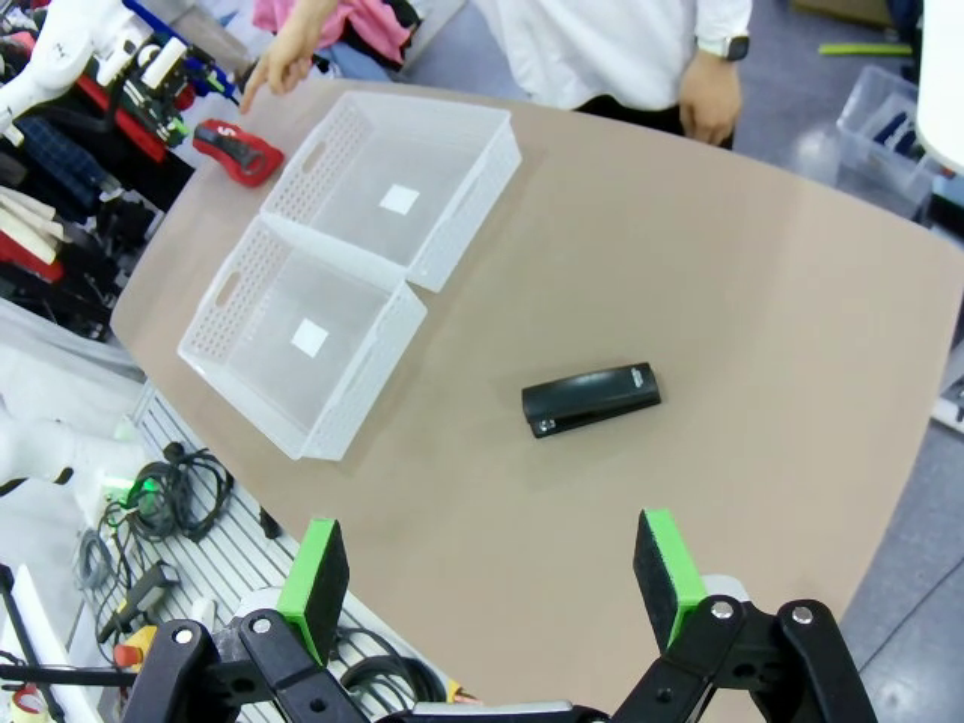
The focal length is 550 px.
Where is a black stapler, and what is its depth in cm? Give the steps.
Pixel: (570, 402)
Endpoints: (526, 414), (654, 378)
Size in the image = √((654 - 526)² + (414 - 378)²) = 133 px
True size ≈ 11.2 cm
Distance = focal length · true size / size in the image = 550 · 11.2 / 133 = 46.3 cm
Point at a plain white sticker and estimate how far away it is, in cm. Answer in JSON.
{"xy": [399, 199], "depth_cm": 66.6}
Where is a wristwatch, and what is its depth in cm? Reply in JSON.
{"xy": [731, 48], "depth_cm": 53.3}
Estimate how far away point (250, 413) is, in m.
0.57
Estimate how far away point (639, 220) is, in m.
0.53
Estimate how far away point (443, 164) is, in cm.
65.5
